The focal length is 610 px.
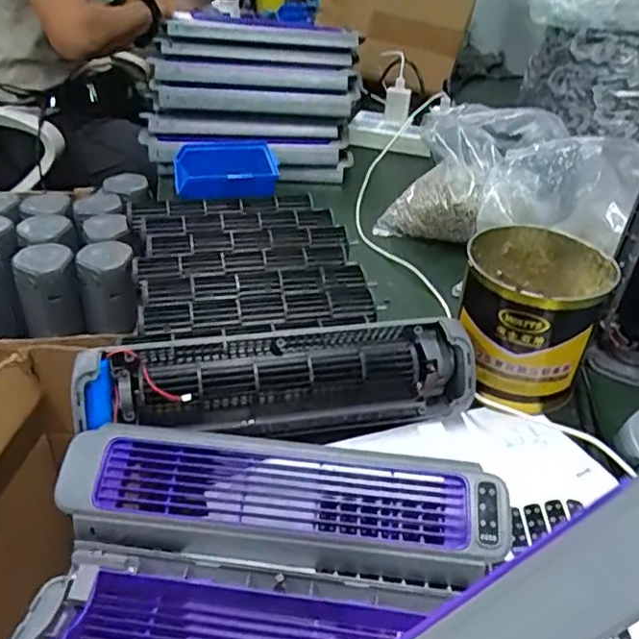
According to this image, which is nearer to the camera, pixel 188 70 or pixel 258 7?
pixel 188 70

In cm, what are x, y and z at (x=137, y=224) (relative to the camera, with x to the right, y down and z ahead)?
(-20.1, -10.5, 67.8)

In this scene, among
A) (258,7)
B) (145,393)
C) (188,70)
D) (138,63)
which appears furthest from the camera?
(258,7)

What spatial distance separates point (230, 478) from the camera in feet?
1.35

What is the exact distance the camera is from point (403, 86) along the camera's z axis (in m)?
0.96

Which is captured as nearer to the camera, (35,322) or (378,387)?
(378,387)

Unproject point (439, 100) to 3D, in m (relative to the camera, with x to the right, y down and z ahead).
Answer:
(0.178, -0.324, 0.908)

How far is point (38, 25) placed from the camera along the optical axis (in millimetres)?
961

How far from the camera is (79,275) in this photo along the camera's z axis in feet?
2.65

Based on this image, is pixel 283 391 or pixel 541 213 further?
pixel 541 213

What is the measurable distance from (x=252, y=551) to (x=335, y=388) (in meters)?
0.15

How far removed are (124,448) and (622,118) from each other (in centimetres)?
74.7

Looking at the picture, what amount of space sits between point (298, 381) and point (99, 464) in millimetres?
160

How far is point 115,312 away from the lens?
0.84 m

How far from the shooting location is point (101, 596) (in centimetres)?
36.6

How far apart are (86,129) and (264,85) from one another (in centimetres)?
44.5

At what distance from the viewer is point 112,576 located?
0.37m

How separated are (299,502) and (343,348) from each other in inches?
5.33

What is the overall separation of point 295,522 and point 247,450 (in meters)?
0.06

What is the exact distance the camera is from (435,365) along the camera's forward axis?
1.658ft

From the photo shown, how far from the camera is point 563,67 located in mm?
832

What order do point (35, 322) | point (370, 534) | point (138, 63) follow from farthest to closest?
point (138, 63), point (35, 322), point (370, 534)

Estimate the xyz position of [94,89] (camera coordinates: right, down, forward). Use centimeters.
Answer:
(-41.0, -41.9, 111.6)
